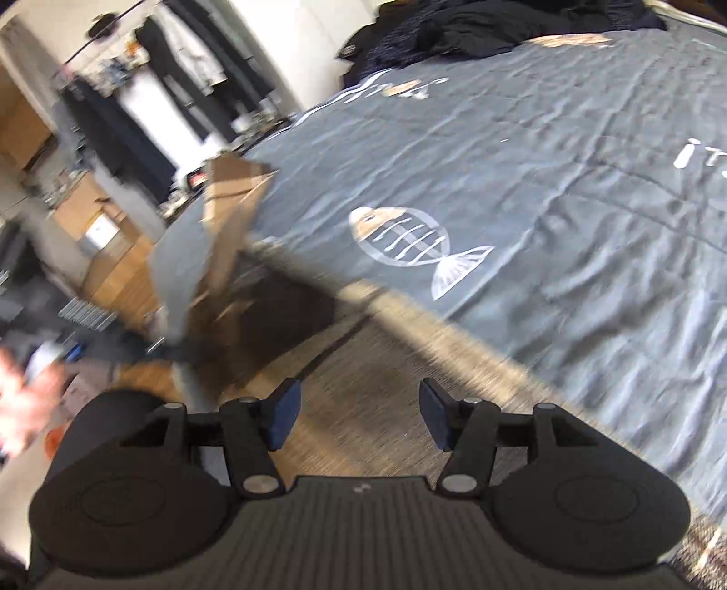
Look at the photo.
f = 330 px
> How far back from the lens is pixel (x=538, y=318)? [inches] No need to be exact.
7 inches
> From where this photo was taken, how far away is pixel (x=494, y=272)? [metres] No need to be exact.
0.22 metres
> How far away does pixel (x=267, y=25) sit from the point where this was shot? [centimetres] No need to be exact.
135 centimetres
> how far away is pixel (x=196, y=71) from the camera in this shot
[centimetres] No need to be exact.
135 centimetres
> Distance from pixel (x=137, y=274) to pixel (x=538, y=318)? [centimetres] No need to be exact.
245 centimetres
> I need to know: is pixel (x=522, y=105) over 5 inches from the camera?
yes
